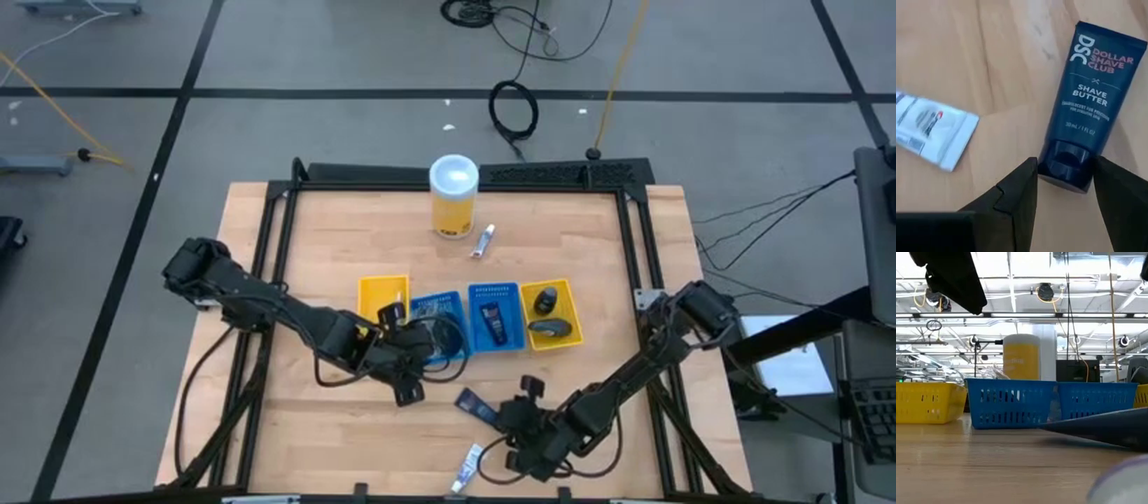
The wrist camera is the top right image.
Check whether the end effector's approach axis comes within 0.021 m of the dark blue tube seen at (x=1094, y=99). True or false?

false

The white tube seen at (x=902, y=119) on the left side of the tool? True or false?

true

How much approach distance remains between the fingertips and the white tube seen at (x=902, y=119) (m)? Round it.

0.03

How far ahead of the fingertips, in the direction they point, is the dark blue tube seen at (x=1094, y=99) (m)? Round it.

0.02

